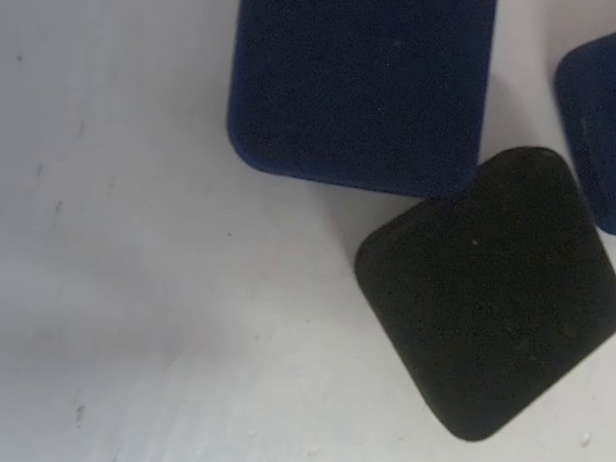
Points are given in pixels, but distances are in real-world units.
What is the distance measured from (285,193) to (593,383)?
4.49 inches

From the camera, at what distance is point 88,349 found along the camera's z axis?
0.144 metres

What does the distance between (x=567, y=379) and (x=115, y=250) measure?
5.23 inches

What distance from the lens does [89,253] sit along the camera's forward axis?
5.61 inches

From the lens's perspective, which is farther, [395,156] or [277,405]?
[277,405]

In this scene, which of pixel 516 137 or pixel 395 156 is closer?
pixel 395 156

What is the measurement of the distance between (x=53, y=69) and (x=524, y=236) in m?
0.117

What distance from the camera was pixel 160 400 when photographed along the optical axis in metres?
0.146

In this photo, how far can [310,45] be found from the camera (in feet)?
0.406

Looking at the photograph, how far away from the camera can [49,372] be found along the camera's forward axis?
0.144 meters

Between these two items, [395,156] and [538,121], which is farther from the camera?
[538,121]

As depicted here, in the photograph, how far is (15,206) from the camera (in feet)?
0.461

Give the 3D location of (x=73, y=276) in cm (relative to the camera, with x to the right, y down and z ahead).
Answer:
(-4.9, 1.0, 14.3)

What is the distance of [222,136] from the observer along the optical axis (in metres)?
0.144

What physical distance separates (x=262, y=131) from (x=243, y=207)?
0.090ft

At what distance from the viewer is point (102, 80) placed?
0.140m

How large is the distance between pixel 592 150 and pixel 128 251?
12.6 centimetres

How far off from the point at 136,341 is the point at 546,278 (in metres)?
0.105

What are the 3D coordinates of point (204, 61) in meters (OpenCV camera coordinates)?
(-0.022, -0.038, 0.142)

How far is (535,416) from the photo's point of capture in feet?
0.521

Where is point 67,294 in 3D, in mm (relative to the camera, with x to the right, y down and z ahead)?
(-51, 14, 143)
